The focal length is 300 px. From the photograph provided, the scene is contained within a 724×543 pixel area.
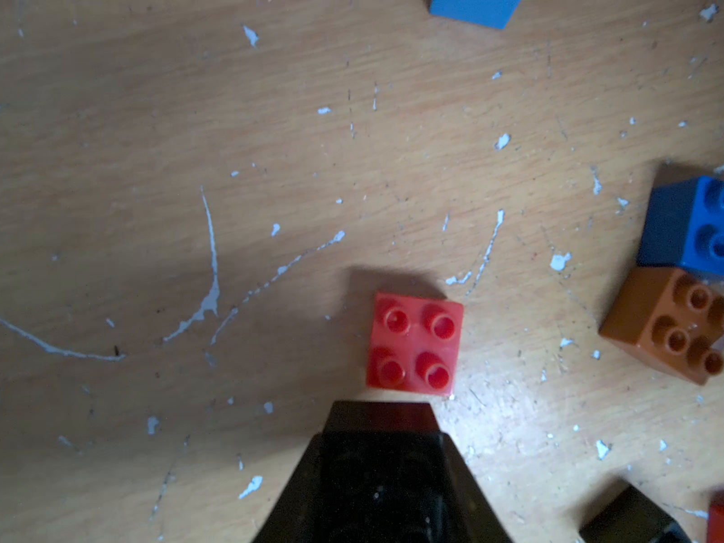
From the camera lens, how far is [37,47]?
118 millimetres

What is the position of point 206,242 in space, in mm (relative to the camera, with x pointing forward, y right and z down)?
(122, -60, -10)

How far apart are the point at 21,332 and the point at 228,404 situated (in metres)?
0.08

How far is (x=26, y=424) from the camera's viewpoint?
0.402 ft

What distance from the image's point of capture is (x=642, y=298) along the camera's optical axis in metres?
0.12

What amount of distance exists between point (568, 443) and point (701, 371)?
2.16 inches

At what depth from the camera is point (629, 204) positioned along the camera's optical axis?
126 mm

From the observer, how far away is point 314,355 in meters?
0.12

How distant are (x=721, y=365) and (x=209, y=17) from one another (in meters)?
0.23

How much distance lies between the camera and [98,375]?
0.12 metres

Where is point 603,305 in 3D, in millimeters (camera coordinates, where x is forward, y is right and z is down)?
(127, 105, 14)

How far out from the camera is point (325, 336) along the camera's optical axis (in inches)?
4.90

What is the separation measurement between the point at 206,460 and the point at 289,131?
128 millimetres

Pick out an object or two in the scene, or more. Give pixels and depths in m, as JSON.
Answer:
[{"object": "small red brick", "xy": [414, 342], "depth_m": 0.107}, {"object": "orange square brick", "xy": [668, 324], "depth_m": 0.107}]

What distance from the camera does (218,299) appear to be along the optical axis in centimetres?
12.3
